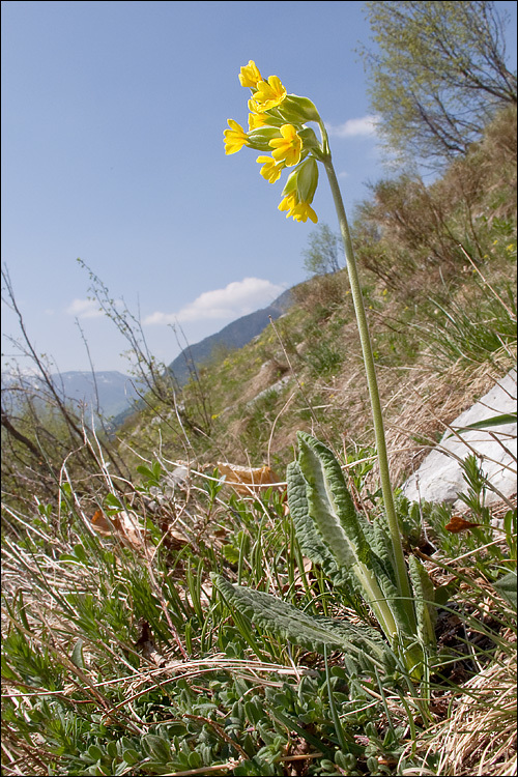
Operator: How far away from the viewer does the tall slender stalk sit?
Robot: 197 mm
Operator: How long is the green crinkled leaf located at (348, 534) from one end to the other?
Robot: 83 mm
Operator: how long the tall slender stalk is?
Robot: 165 mm
